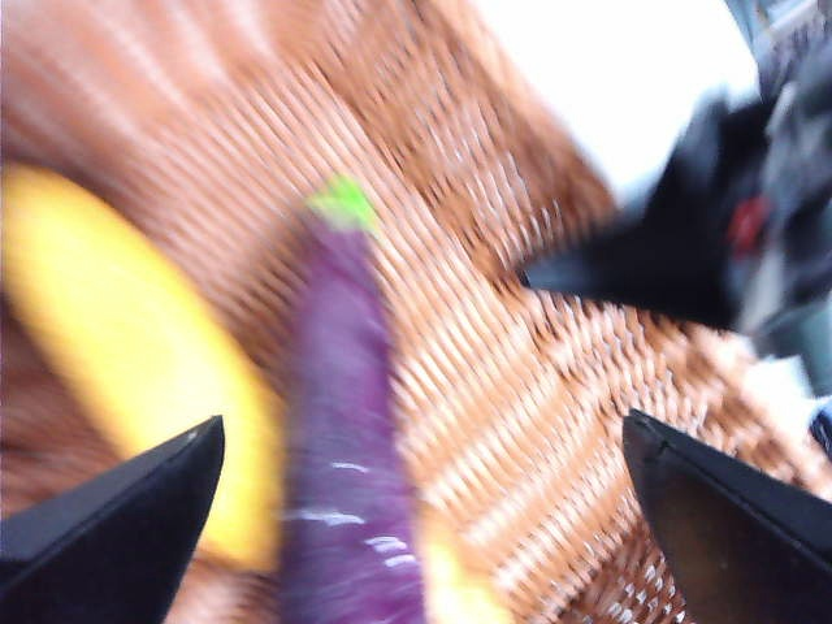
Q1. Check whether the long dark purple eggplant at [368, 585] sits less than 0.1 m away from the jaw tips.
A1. Yep.

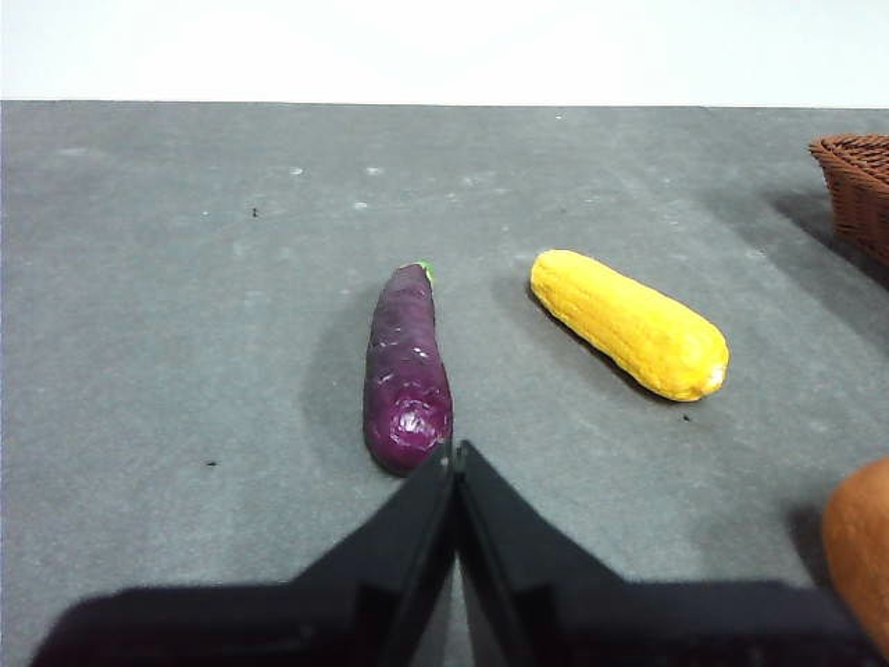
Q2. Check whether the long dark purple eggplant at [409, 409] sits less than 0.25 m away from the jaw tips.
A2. Yep.

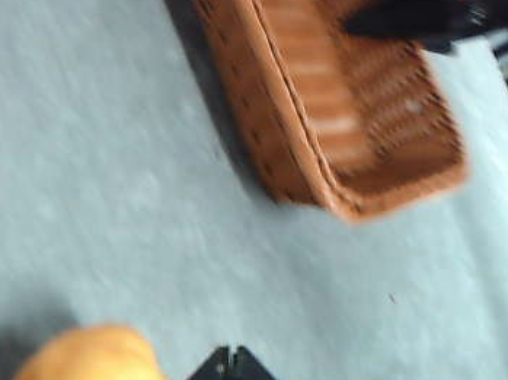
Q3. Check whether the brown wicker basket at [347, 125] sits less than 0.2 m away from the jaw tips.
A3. Nope.

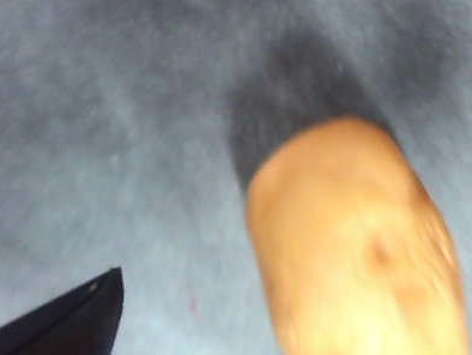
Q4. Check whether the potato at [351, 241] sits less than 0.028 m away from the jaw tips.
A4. Yep.

